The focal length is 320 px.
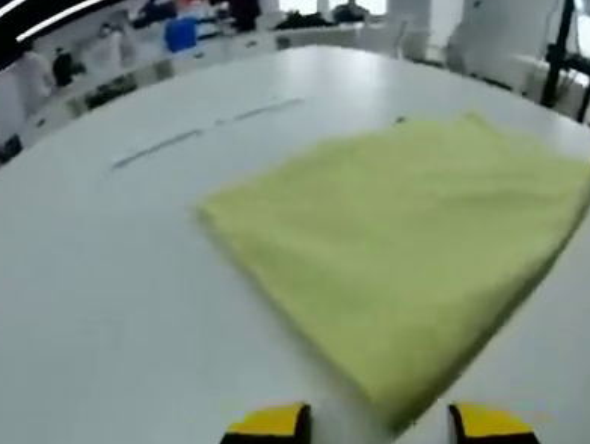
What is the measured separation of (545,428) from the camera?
0.083m

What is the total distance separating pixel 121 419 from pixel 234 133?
12.24 inches

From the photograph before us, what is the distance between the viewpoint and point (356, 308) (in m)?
0.146

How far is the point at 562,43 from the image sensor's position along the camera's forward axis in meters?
0.530

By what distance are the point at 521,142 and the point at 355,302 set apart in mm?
317

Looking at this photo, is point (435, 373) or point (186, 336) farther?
point (186, 336)

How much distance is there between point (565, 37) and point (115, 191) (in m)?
0.998

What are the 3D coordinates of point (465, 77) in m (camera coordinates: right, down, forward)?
(0.370, -0.358, 0.626)

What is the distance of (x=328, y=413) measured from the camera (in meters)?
0.112

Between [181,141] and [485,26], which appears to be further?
[485,26]

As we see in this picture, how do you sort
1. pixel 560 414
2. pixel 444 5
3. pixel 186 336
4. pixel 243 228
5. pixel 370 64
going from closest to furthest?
1. pixel 560 414
2. pixel 186 336
3. pixel 243 228
4. pixel 370 64
5. pixel 444 5

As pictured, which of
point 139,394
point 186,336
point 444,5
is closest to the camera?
point 139,394

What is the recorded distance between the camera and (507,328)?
0.416ft

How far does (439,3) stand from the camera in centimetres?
320.4

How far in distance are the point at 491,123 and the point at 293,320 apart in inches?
14.77

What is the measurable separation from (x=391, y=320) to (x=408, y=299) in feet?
0.051

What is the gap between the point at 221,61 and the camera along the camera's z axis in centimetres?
207.0

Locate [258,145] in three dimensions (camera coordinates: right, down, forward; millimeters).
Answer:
(-39, -78, 323)

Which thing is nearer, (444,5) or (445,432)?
(445,432)

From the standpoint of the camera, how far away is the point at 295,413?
9.7cm

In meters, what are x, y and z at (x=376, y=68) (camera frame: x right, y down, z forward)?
(0.160, -0.349, 0.650)

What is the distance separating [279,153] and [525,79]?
209.6 cm

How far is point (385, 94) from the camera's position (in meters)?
0.461
